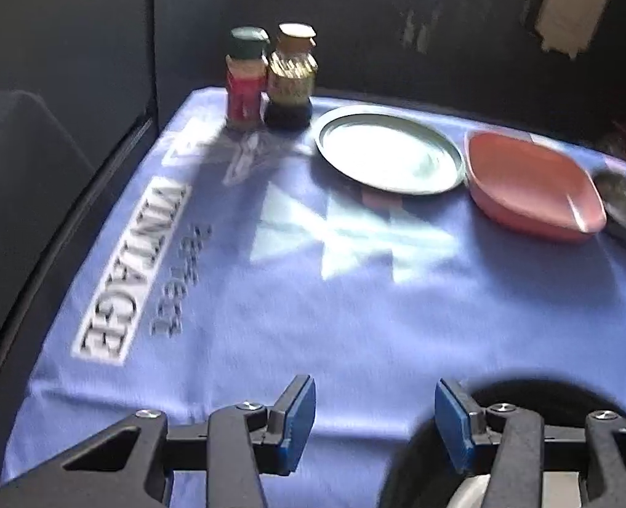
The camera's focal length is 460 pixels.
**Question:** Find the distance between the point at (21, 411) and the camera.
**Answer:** 21.6 cm

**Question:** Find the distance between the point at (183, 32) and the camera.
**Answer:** 73.2 cm

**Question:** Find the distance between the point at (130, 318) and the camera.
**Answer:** 26.8 cm

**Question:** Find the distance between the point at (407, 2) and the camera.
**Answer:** 124.7 cm

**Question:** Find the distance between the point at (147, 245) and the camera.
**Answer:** 31.3 cm

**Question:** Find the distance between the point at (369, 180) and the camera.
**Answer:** 38.4 cm

